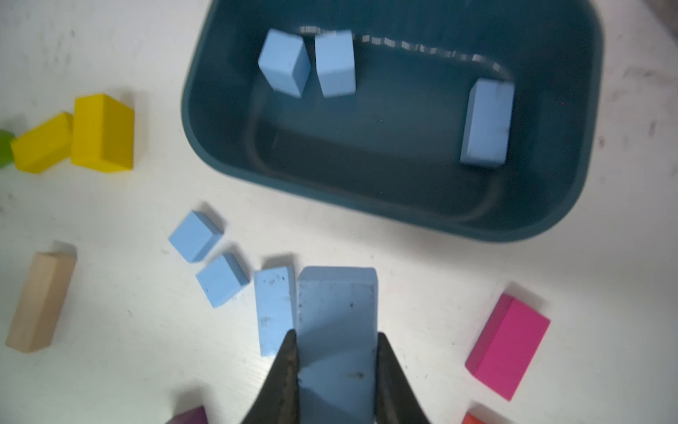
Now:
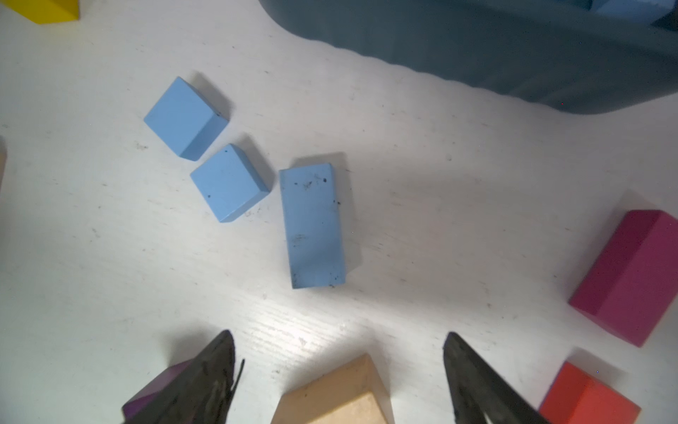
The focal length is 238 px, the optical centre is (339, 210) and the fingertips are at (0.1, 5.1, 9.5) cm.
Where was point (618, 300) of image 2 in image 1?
[489, 364]
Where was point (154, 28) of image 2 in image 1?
[179, 174]
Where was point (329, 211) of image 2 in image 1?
[286, 300]
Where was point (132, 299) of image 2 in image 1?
[152, 362]
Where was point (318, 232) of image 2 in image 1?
[278, 315]
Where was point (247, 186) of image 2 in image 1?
[232, 283]
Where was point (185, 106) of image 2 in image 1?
[194, 230]
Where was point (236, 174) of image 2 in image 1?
[225, 274]
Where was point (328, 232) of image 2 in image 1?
[285, 315]
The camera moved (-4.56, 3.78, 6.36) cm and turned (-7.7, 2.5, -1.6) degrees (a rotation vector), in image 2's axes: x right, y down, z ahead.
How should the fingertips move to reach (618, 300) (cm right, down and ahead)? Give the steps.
Same point in image 1: (489, 364)
Lens distortion: small
Without the rotation = (489, 364) rotated by (7.7, -2.5, 1.6) degrees = (461, 322)
Parallax in x = 461 - 618 = -157 px
Pixels from centre = 461 - 339 = 122 px
Depth = (focal length * move right - pixels from centre * move ahead) / parallax = (238 * (-4.56) - 122 * 6.36) / (-157) = (-1085.28 - 775.92) / (-157) = -1861.2 / (-157) = 11.9 cm
Right of the camera ~ 14.0 cm
Down from the camera ~ 4.2 cm
Offset = (right, down, depth) - fingertips = (14.0, 4.2, 11.9) - (0.1, 5.1, 9.5) = (13.9, -0.9, 2.4) cm
Between the fingers? no
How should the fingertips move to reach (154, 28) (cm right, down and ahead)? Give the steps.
Same point in image 1: (179, 174)
Lens distortion: small, but non-square pixels can throw off triangulation
Depth ~ 14.3 cm
Right of the camera ~ -11.2 cm
Down from the camera ~ -10.2 cm
Offset = (right, down, depth) - fingertips = (-11.2, -10.2, 14.3) - (0.1, 5.1, 9.5) = (-11.3, -15.3, 4.8) cm
Between the fingers? no
